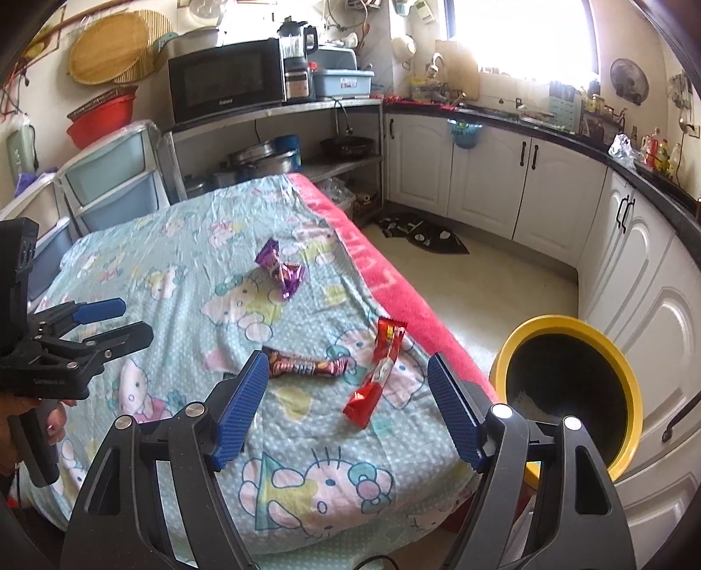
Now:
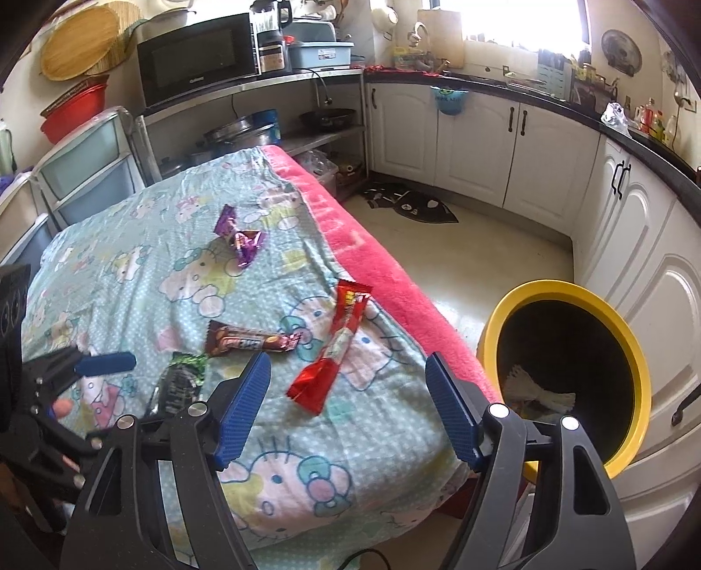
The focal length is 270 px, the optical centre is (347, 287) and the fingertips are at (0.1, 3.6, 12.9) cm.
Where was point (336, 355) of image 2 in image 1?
[381, 380]
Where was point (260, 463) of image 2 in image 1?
[314, 470]
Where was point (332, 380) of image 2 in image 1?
[377, 401]
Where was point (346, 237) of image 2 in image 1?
[380, 276]
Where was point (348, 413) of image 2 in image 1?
[389, 427]
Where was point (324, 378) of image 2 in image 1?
[371, 399]
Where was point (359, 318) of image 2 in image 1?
[398, 350]
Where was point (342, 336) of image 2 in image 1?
[386, 364]
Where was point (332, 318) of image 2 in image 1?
[373, 349]
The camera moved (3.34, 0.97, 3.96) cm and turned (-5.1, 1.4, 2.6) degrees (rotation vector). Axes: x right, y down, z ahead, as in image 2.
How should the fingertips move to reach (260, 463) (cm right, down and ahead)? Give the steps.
Match in image 1: (314, 470)
Lens distortion: too large to triangulate
Estimated depth ≈ 14.1 cm
Right of the camera ≈ -5.7 cm
Down from the camera ≈ 11.4 cm
From the fingertips = (right, down, depth) - fingertips = (-5.7, 11.4, 14.1) - (0.1, 3.6, 12.9) = (-5.8, 7.8, 1.2) cm
Between the fingers? no
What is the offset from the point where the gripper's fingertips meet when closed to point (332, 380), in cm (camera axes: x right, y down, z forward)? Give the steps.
Match in image 1: (377, 401)
Lens distortion: too large to triangulate
Estimated depth ≈ 17.7 cm
Right of the camera ≈ -1.1 cm
Down from the camera ≈ 6.4 cm
From the fingertips = (right, down, depth) - fingertips = (-1.1, 6.4, 17.7) - (0.1, 3.6, 12.9) = (-1.2, 2.8, 4.8) cm
Between the fingers? no
